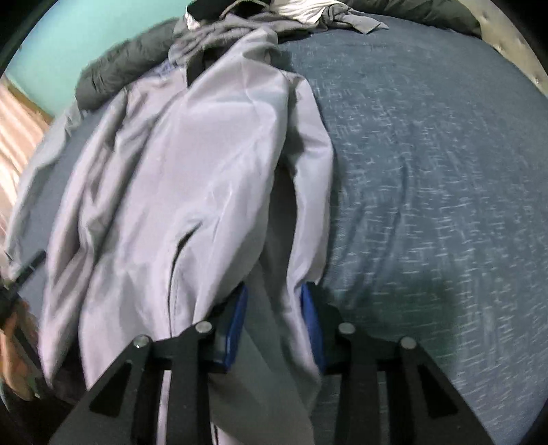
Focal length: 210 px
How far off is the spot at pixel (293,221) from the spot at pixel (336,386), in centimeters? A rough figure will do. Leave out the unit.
11
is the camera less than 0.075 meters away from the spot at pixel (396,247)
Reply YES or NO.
NO.
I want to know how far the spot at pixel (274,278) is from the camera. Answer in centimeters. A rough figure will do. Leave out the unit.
13
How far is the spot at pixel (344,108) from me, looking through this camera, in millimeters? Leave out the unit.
180
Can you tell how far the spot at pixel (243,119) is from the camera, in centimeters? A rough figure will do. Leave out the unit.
16
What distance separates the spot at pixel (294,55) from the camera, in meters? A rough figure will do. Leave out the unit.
0.26
